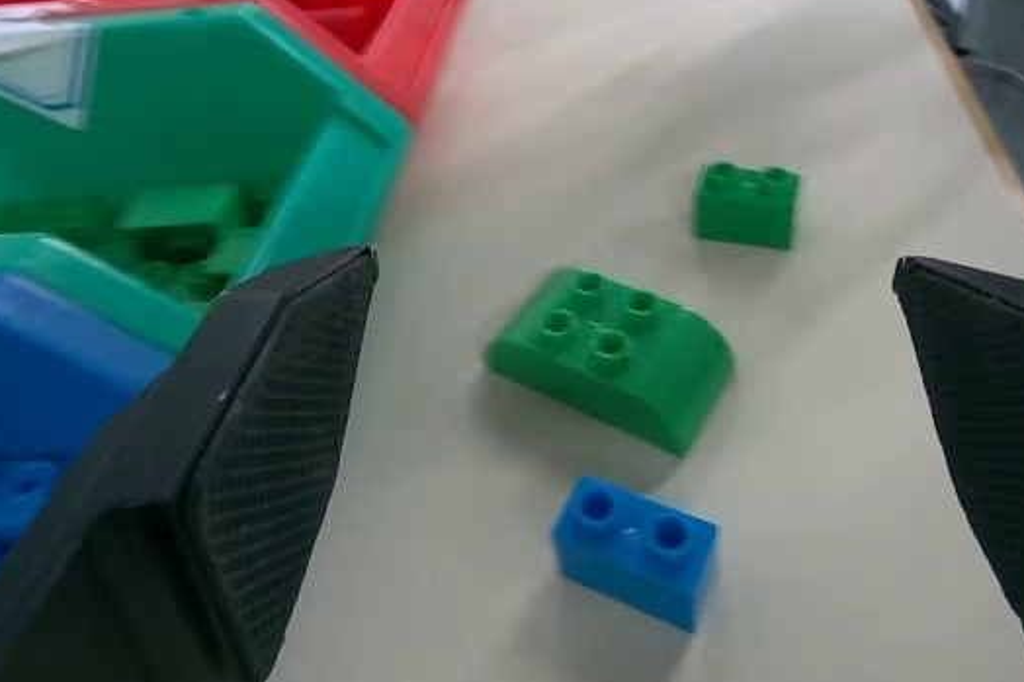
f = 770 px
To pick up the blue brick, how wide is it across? 0.032 meters.
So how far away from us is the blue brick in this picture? 0.155 meters.
